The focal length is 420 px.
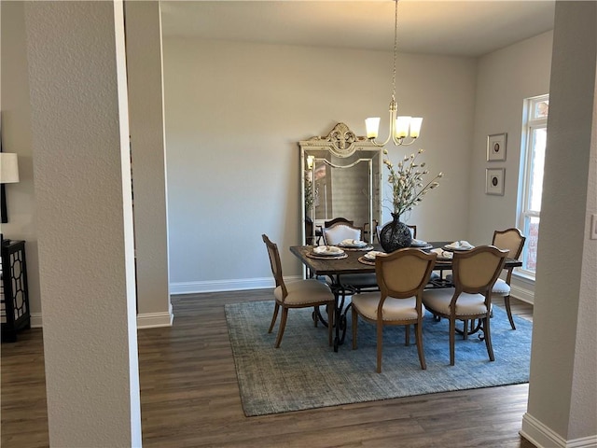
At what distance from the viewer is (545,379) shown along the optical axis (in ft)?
7.27

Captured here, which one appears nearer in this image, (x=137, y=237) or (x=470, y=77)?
(x=137, y=237)

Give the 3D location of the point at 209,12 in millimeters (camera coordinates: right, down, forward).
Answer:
(-854, -2025, 4055)

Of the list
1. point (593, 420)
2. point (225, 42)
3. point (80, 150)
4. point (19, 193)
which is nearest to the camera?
point (80, 150)

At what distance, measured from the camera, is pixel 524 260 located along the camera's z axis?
16.6ft

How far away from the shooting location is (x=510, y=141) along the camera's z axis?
5.17m

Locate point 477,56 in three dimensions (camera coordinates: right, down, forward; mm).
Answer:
(2381, -2231, 5637)

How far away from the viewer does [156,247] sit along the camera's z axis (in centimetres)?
396

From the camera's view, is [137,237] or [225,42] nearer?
[137,237]

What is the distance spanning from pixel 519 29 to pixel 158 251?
4.38m

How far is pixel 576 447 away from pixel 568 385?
33 centimetres

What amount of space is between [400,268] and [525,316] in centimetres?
221

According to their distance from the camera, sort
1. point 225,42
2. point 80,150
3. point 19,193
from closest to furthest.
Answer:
point 80,150 → point 19,193 → point 225,42

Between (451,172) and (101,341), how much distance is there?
526 centimetres

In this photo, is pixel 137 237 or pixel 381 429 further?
pixel 137 237

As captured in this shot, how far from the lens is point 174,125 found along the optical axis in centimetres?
496

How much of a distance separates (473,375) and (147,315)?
287 centimetres

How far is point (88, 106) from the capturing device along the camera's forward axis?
150 cm

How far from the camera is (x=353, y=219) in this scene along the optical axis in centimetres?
555

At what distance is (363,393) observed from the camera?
2814 millimetres

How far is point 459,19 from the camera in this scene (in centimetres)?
422

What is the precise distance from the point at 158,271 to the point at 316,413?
2.13m

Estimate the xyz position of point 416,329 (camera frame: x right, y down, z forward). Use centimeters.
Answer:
(90, 80, 322)
